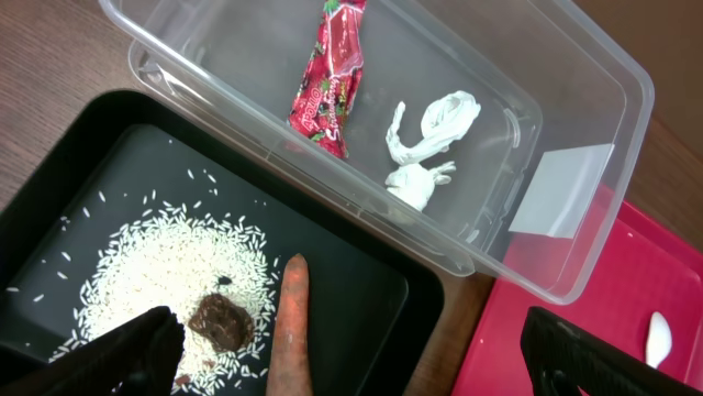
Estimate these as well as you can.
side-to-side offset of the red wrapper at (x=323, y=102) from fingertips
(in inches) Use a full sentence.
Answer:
Relative to the jaws, the side-to-side position of the red wrapper at (x=323, y=102) is 0.8 inches to the left.
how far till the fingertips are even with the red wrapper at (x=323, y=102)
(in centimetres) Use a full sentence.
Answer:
Counting only the direction the gripper points, the red wrapper at (x=323, y=102) is ahead of the jaw tips by 20.5 centimetres.
